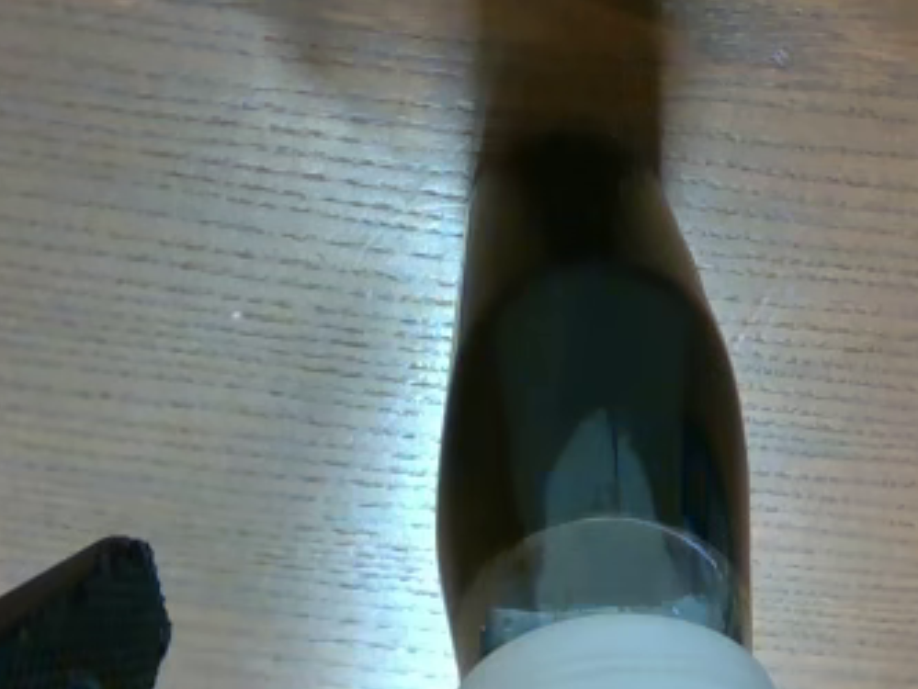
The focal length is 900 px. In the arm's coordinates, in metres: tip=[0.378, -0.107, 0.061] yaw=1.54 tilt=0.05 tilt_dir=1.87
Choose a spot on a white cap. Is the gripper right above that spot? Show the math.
White cap: pixel (618, 684)
Spot straight below the gripper: (513, 273)
Gap right in the image ≈ 0.005 m
Gap up in the image ≈ 0.017 m (measured parallel to the ground, though from here the point appears below the landing spot)
Image right, in the arm's axes = (cos(yaw), sin(yaw)) = (cos(1.54), sin(1.54)) = (0.031, 1.000)
Image up, in the arm's axes = (-sin(yaw), cos(yaw)) = (-1.000, 0.031)
Move = gap right × image right + gap up × image up = 0.005 × (0.031, 1.000) + 0.017 × (-1.000, 0.031) = (-0.017, 0.006) m
Goal = tip + move = (0.378, -0.107) + (-0.017, 0.006) = (0.361, -0.101) m
Length of the move = √((-0.017)² + 0.006²) = 0.018 m
Lined up (within 0.02 m)? 0.018 < 0.02, so yes
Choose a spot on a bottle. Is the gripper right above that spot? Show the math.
Bottle: pixel (594, 478)
Spot straight below the gripper: (513, 273)
Gap right in the image ≈ 0.005 m
Gap up in the image ≈ 0.018 m (measured parallel to the ground, though from here the point appears below the landing spot)
Image right, in the arm's axes = (cos(yaw), sin(yaw)) = (cos(1.54), sin(1.54)) = (0.031, 1.000)
Image up, in the arm's axes = (-sin(yaw), cos(yaw)) = (-1.000, 0.031)
Move = gap right × image right + gap up × image up = 0.005 × (0.031, 1.000) + 0.018 × (-1.000, 0.031) = (-0.018, 0.006) m
Goal = tip + move = (0.378, -0.107) + (-0.018, 0.006) = (0.360, -0.101) m
Length of the move = √((-0.018)² + 0.006²) = 0.019 m
Lined up (within 0.02 m)? 0.019 < 0.02, so yes
